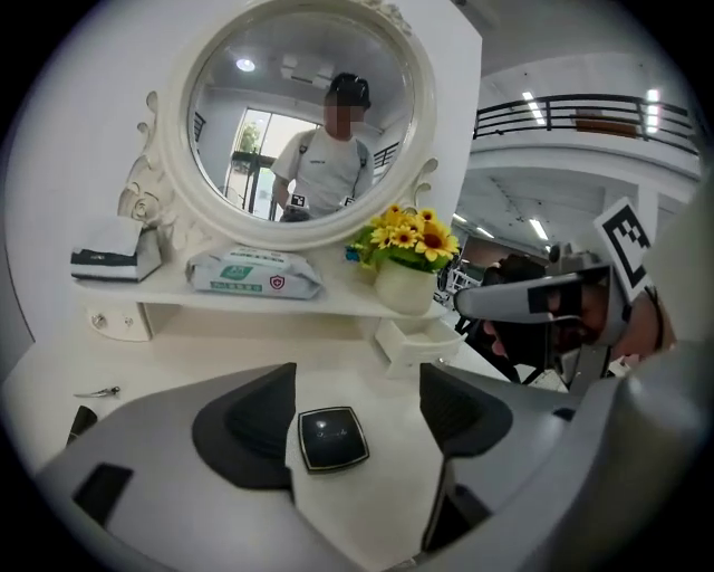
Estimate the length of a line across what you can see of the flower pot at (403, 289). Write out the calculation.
Actual size ≈ 7.6 cm
Opposite edges: (398, 311), (409, 268)
Size in the image = √((409 - 398)² + (311 - 268)²) = 44 px
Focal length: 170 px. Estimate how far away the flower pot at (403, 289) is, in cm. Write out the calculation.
Depth = focal length × actual size / size in the image = 170 × 7.6 / 44 = 29.4 cm
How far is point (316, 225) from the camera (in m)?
0.29
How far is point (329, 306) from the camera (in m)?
0.25
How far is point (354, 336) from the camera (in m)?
0.33
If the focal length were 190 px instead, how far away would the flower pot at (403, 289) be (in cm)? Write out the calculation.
Depth = focal length × actual size / size in the image = 190 × 7.6 / 44 = 32.8 cm
